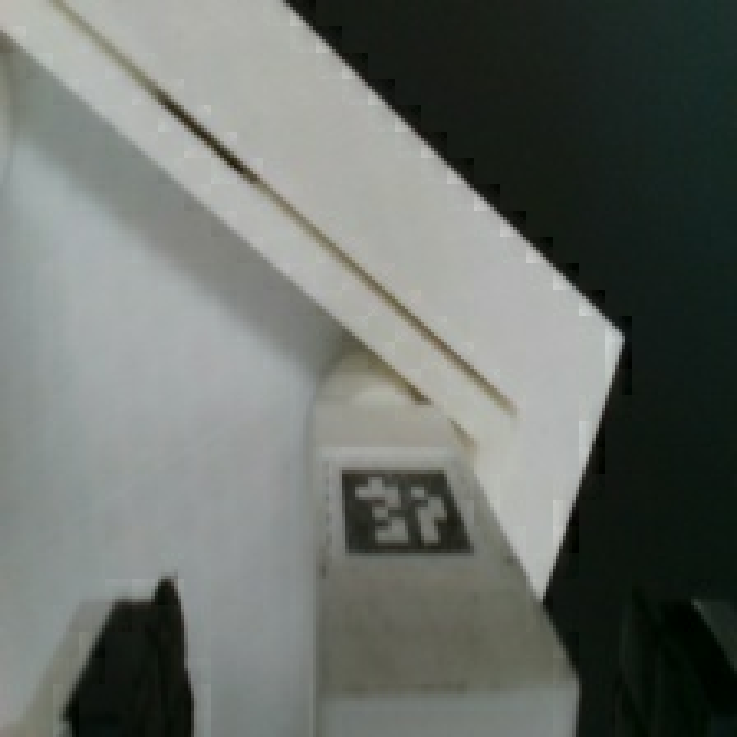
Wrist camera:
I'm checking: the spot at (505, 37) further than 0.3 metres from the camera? Nope
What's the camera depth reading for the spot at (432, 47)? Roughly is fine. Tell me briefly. Somewhere near 0.14 metres.
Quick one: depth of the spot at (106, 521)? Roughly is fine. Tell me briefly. 0.14 metres.
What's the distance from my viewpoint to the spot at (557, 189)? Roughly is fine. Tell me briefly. It's 0.15 metres away.
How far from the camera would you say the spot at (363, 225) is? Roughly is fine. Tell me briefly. It's about 0.12 metres away.
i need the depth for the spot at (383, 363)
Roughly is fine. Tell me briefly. The spot at (383, 363) sits about 0.13 metres away.
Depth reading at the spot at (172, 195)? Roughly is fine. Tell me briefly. I'd say 0.14 metres.
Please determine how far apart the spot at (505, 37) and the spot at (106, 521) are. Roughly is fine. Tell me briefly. That's roughly 0.13 metres.
